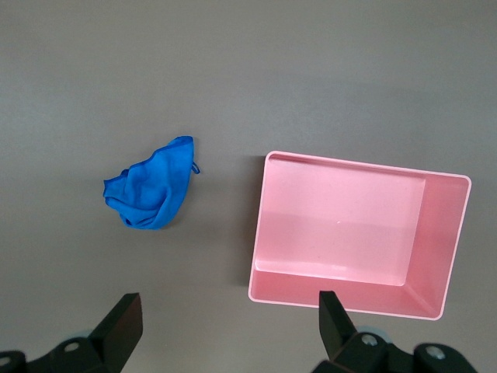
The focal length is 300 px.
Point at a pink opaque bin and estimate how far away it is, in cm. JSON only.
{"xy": [341, 233], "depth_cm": 56.9}
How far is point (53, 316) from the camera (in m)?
0.589
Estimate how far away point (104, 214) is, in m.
0.565
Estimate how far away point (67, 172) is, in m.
0.553
